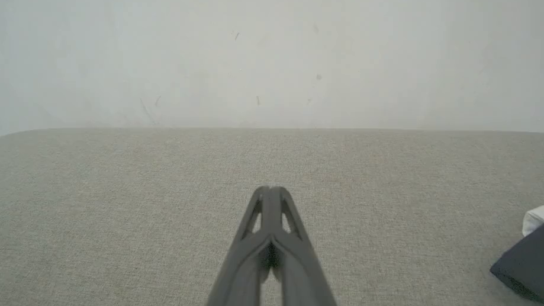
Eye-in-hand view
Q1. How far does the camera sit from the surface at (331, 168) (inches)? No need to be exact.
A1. 14in.

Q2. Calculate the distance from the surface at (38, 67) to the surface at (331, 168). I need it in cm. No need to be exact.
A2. 70cm.

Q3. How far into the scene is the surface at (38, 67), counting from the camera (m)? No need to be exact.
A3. 0.64m.

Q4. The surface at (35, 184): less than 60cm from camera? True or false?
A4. True.

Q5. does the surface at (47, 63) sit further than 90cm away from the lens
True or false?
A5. False.

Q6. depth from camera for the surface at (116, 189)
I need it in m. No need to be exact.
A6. 0.34m.

